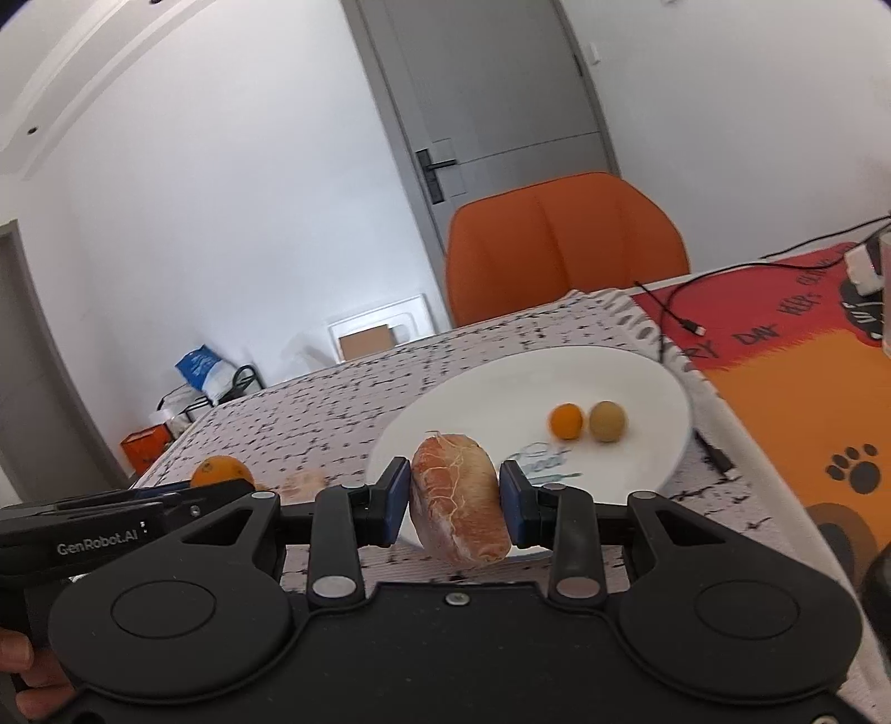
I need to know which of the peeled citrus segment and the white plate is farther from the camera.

white plate

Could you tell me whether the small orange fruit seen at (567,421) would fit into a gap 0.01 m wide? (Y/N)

N

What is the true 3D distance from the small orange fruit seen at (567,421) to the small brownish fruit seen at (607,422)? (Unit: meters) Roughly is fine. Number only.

0.03

